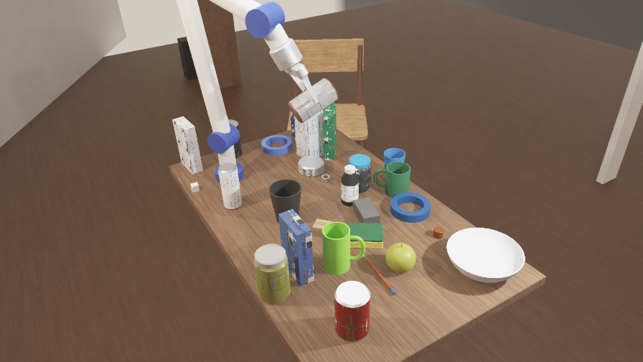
* **the can at (230, 185) range from camera:** 1.39 meters
* **dist the can at (230, 185) to the jar at (362, 171):** 0.38 meters
* **the pencil at (380, 276) vs the jar at (362, 171) nearer camera:** The pencil
* **pixel (308, 269) depth estimate:** 1.16 meters
* **estimated depth of pixel (383, 196):** 1.47 meters
